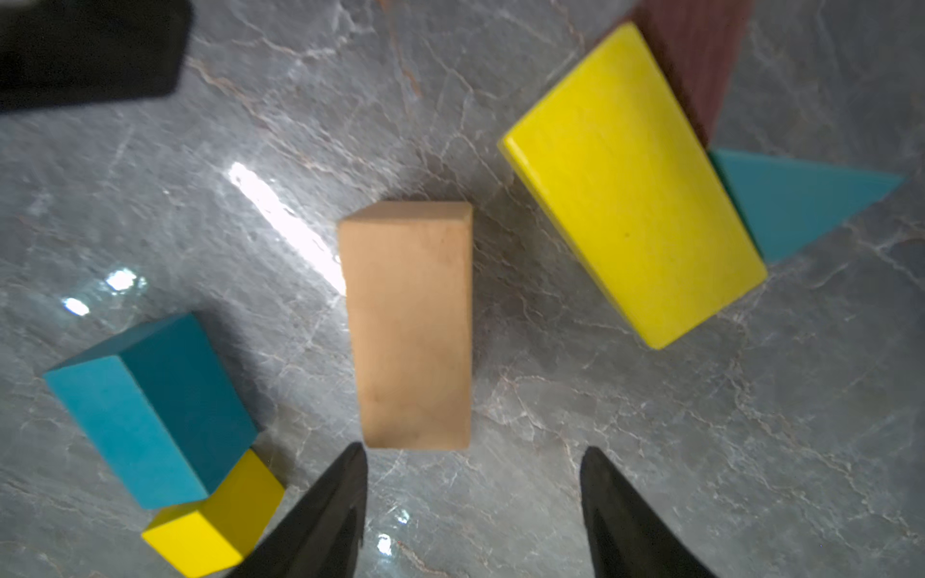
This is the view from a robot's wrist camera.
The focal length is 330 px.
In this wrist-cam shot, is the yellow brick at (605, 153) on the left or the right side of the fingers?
Right.
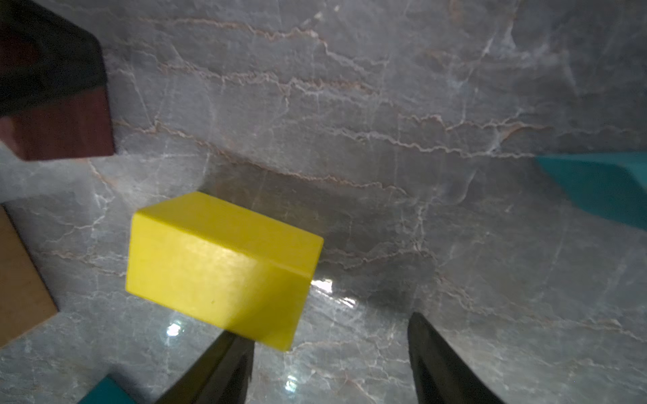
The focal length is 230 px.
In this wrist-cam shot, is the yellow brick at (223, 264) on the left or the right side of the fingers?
Left.
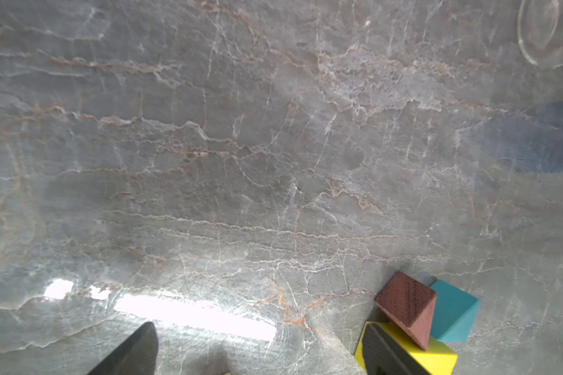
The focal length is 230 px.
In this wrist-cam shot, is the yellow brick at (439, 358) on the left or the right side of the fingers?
Right.
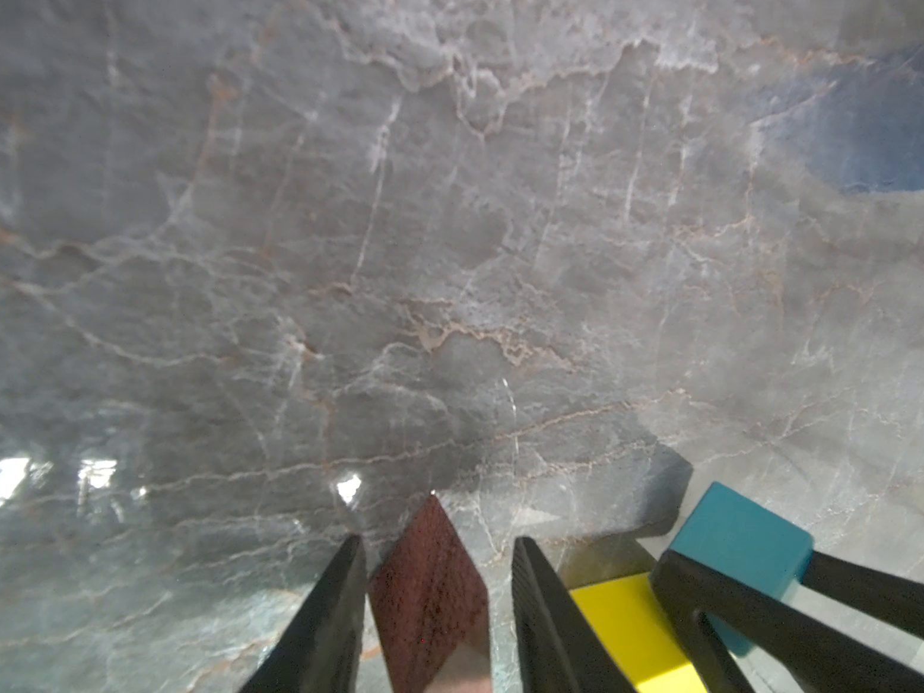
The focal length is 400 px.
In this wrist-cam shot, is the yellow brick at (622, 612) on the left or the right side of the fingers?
Right.
